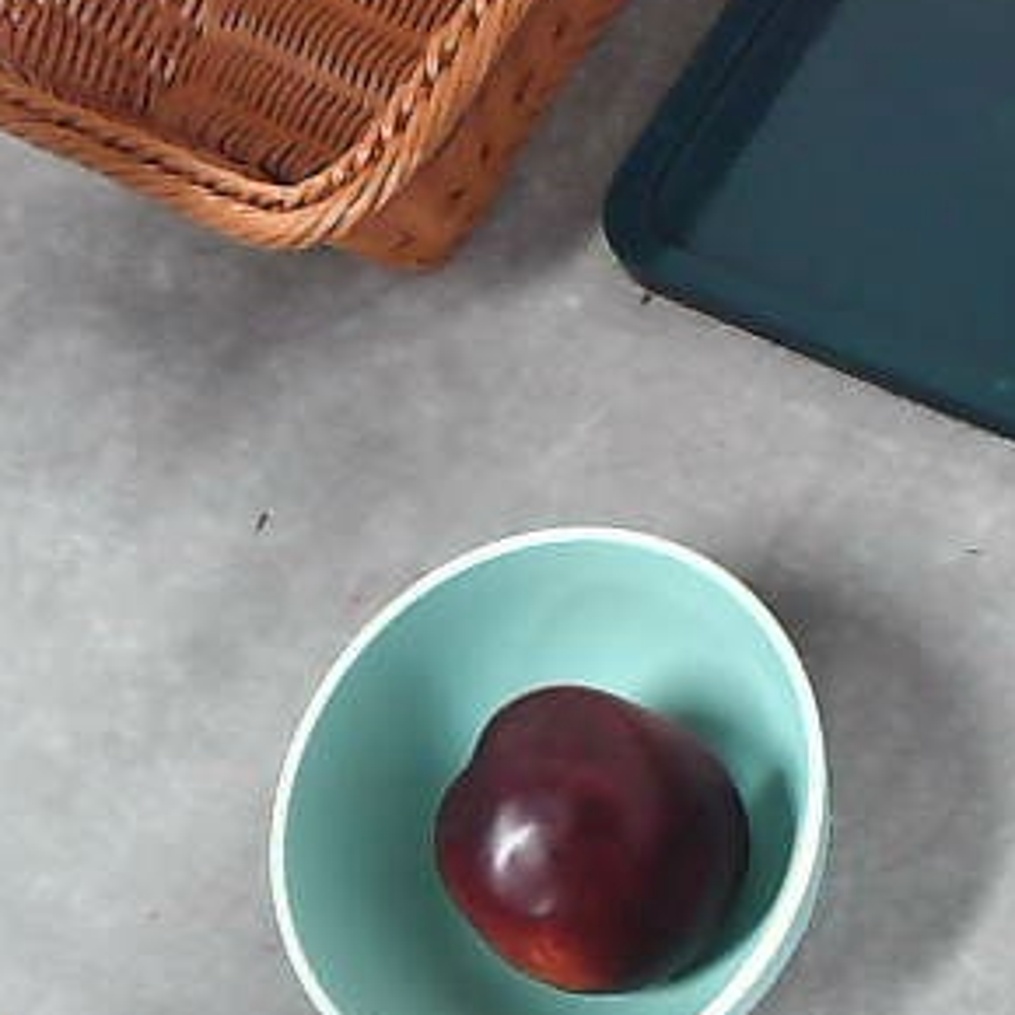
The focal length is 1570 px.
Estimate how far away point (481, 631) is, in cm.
35.7
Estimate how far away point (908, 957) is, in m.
0.333
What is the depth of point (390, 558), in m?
0.420
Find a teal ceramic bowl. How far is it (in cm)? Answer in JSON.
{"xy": [383, 946], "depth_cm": 33.5}
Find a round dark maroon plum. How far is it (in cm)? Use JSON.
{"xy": [586, 841], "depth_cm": 30.0}
